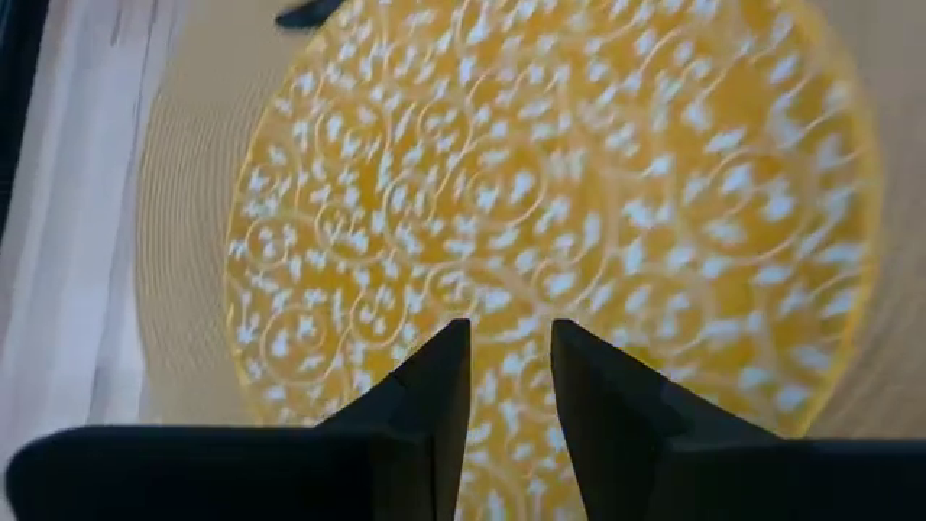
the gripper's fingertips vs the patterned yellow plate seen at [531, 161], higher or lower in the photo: lower
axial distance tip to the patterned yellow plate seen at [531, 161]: 7.3 cm
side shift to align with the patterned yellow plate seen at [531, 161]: 1.3 cm to the right
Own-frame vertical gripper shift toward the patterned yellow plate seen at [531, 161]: up
